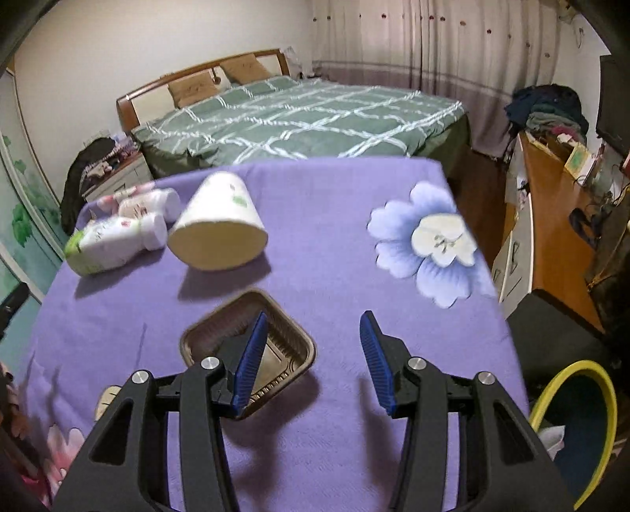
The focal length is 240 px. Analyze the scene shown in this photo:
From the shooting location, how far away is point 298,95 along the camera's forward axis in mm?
1582

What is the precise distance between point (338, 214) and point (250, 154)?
0.695 m

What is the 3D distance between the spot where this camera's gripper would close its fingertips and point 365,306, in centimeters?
5.9

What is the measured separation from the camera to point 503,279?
61.3cm

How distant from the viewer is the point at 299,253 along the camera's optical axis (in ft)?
0.708

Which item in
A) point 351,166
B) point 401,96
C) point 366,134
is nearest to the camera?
point 351,166

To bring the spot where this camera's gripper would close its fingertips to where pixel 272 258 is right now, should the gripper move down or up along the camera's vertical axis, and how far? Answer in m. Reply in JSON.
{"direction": "up", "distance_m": 0.035}

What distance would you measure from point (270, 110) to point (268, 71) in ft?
4.207

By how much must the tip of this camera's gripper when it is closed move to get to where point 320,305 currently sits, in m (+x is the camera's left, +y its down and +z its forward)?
(-0.005, 0.000, 0.050)

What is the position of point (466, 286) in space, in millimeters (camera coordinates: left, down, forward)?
(-125, 24, 168)

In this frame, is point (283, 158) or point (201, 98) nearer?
point (283, 158)

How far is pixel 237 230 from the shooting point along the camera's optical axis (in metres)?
0.185

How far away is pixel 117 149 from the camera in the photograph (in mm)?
1301

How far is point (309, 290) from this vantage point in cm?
18.9

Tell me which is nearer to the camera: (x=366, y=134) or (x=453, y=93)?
(x=366, y=134)

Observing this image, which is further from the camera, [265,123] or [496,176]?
[496,176]

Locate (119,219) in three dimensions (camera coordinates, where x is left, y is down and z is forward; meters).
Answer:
(0.229, -0.045, 0.218)

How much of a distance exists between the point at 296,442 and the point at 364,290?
12.1cm

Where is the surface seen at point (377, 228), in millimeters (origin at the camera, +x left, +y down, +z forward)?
(-61, -27, 222)

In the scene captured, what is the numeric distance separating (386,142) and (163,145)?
1.332m

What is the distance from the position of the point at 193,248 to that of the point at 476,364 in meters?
0.237

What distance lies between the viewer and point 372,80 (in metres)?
2.288

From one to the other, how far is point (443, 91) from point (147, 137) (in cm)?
286.6

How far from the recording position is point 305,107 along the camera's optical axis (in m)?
1.251

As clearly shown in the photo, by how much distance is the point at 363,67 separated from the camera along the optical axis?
88.44 inches

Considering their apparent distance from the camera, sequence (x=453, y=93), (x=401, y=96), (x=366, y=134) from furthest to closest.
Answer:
(x=453, y=93) → (x=401, y=96) → (x=366, y=134)

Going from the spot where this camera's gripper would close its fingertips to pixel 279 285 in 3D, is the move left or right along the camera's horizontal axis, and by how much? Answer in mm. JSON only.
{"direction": "left", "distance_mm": 28}
